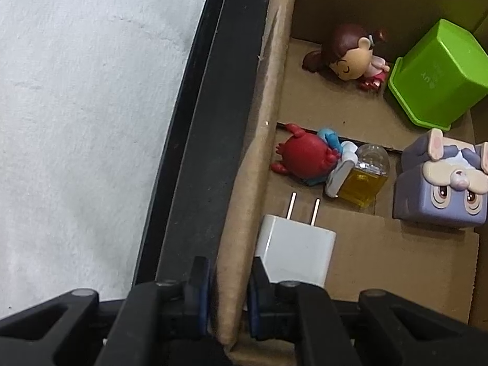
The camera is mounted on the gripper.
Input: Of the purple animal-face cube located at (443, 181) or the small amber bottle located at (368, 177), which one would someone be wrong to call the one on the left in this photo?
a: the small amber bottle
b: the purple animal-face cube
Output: b
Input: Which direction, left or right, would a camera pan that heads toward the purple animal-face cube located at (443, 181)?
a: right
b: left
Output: a
